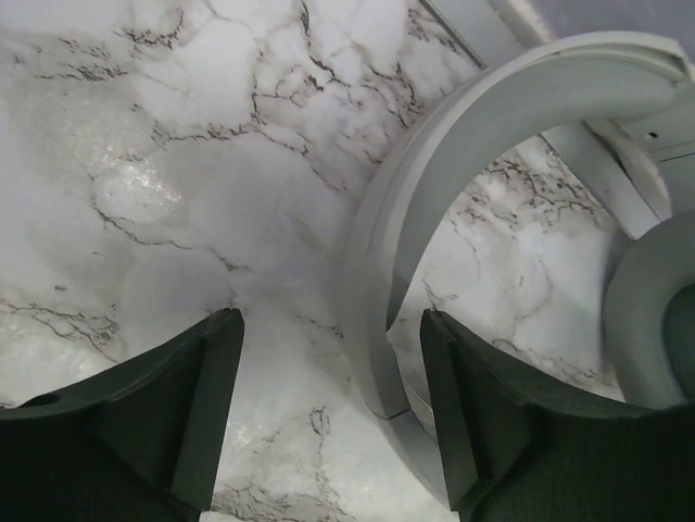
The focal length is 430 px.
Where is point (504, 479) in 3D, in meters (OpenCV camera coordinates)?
(0.026, 0.036, 0.072)

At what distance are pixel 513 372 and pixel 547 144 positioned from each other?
0.137 metres

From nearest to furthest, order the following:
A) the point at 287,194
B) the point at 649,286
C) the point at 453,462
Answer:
the point at 453,462 → the point at 287,194 → the point at 649,286

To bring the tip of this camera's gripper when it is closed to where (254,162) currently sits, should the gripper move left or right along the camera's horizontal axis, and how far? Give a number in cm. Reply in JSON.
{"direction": "left", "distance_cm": 2.8}

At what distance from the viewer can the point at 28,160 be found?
13.2 cm

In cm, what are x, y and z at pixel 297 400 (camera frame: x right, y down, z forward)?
(-2.2, 5.5, 17.5)

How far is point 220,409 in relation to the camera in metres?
0.123

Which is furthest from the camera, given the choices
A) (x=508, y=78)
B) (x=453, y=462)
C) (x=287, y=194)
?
(x=287, y=194)

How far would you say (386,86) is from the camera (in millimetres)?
161

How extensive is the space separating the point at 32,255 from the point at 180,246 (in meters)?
0.046

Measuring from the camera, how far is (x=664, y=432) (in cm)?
4.0

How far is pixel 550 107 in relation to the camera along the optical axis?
145mm

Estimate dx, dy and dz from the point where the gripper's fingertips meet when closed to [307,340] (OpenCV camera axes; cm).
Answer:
(-1.1, 1.1, 2.2)

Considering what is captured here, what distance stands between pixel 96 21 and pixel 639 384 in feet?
0.853

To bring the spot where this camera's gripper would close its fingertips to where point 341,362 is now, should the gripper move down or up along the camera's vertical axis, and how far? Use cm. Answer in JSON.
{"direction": "down", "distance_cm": 2.1}

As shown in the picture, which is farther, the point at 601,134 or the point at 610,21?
the point at 601,134

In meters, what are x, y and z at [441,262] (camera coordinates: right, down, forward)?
(0.039, -0.002, 0.183)

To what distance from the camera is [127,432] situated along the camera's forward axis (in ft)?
0.237

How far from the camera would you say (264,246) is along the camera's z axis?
6.25 inches

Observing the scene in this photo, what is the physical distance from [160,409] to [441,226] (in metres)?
0.130

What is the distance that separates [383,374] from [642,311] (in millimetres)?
131

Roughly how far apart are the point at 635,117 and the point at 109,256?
0.207 meters

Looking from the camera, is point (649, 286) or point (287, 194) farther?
point (649, 286)

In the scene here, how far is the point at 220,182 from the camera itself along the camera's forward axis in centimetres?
15.0

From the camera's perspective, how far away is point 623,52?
0.141 meters

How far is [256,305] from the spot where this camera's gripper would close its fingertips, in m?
0.032
